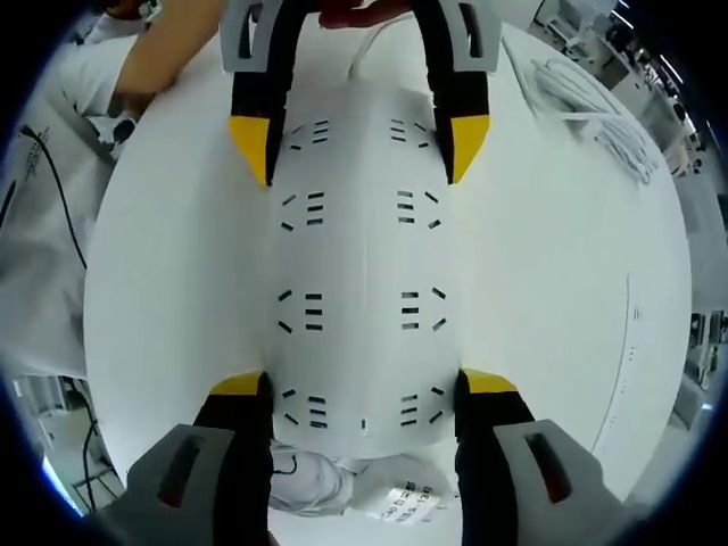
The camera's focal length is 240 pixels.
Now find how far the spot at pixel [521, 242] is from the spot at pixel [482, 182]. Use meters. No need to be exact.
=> Approx. 0.05 m
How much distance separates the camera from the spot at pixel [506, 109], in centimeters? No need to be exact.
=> Approx. 15 cm
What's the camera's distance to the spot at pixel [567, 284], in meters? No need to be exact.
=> Approx. 0.13 m
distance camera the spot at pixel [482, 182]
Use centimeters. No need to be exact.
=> Approx. 14 cm
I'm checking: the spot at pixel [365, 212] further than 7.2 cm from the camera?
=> Yes
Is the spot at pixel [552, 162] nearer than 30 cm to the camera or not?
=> Yes
